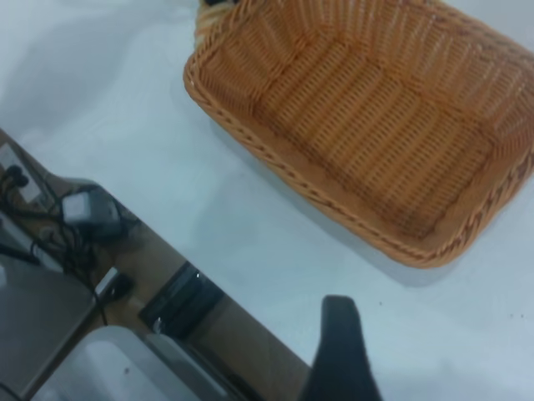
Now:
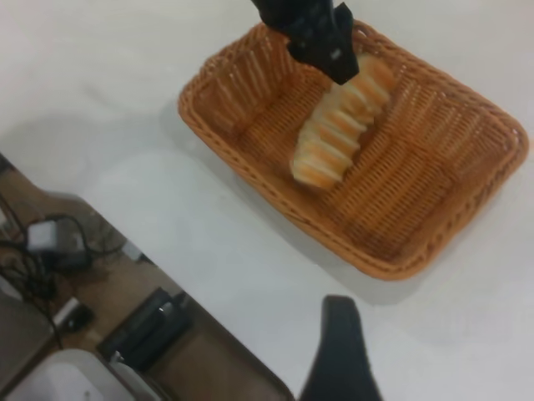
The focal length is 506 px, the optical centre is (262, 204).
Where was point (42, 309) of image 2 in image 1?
[84, 280]
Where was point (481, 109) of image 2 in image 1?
[522, 62]
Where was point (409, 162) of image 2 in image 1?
[442, 125]
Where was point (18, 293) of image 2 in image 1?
[59, 266]
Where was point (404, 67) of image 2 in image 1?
[433, 17]
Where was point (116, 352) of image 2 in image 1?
[158, 319]
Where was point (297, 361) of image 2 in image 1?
hidden
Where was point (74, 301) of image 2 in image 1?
[114, 270]
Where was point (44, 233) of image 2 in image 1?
[78, 205]
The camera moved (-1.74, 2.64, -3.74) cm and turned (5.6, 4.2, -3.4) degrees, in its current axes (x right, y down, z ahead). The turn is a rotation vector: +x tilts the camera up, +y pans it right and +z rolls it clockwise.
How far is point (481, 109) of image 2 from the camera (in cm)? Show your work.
Match in image 1: (522, 62)
Lens distortion: small
Corrected for the turn = (522, 62) rotated by (-5.6, -4.2, 3.4) degrees = (478, 132)
Disparity in y = 132 - 109 = 23 px
Pixels from centre = 132 - 204 = -72 px
Depth = (focal length · move down - pixels from centre · move ahead) / disparity = (506 · 2.64 - (-72) · (-3.74)) / 23 = (1335.84 - 269.28) / 23 = 1066.56 / 23 = 46.4 cm
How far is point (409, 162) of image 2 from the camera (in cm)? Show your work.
Match in image 1: (442, 125)
Lens distortion: small
Corrected for the turn = (442, 125) rotated by (-5.6, -4.2, 3.4) degrees = (403, 186)
Disparity in y = 186 - 162 = 24 px
Pixels from centre = 186 - 204 = -18 px
Depth = (focal length · move down - pixels from centre · move ahead) / disparity = (506 · 2.64 - (-18) · (-3.74)) / 24 = (1335.84 - 67.32) / 24 = 1268.52 / 24 = 52.9 cm
